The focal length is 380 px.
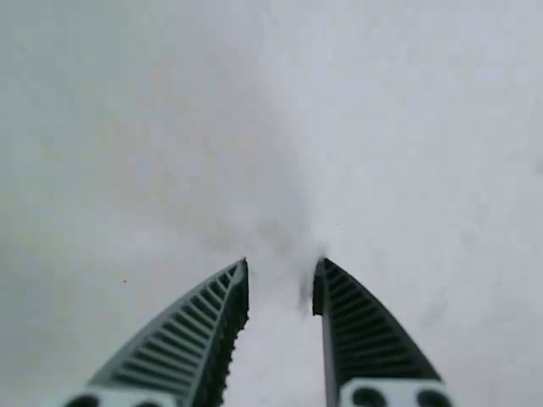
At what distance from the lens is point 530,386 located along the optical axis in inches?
6.81

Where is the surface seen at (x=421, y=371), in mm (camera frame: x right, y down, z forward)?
(33, 37, 84)

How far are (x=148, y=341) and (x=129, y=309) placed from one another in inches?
2.92

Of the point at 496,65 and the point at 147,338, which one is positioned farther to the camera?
the point at 496,65

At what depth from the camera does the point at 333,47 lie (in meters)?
0.14

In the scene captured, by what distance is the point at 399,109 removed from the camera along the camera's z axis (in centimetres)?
14.5

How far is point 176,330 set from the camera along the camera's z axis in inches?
3.82

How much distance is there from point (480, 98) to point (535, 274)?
78 millimetres

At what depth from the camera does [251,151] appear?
0.15m

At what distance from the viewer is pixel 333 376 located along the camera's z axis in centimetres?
8.6

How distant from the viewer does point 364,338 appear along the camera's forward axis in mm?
95

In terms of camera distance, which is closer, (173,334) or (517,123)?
(173,334)

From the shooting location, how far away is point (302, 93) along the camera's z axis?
0.14m

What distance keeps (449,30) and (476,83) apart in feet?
0.07

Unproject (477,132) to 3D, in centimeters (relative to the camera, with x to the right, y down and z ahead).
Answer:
(7.9, -2.7, 14.7)

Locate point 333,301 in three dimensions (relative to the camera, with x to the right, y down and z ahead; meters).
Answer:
(0.018, 0.028, 0.110)

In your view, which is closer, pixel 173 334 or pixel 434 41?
pixel 173 334

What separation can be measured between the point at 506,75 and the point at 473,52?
0.052 feet

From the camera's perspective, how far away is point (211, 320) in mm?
102

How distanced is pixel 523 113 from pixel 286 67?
92 mm
